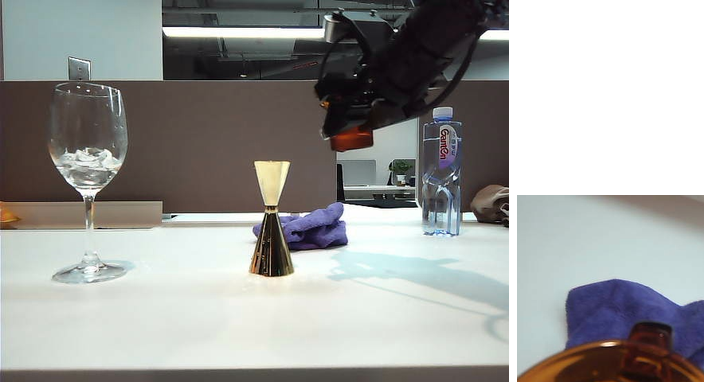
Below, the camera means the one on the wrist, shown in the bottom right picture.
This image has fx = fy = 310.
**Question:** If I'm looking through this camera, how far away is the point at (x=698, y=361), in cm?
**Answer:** The distance from the camera to the point at (x=698, y=361) is 25.4 cm.

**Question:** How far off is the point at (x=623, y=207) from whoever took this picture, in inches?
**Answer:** The distance from the camera to the point at (x=623, y=207) is 18.3 in.

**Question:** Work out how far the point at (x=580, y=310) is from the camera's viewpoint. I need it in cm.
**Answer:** The point at (x=580, y=310) has a depth from the camera of 30.3 cm.

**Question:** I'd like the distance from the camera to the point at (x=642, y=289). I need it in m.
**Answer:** Relative to the camera, the point at (x=642, y=289) sits at a depth of 0.307 m.

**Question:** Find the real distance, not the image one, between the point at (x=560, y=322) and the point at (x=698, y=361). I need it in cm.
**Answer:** The point at (x=560, y=322) and the point at (x=698, y=361) sit about 14.4 cm from each other.

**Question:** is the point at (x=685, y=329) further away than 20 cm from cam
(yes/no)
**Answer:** Yes.

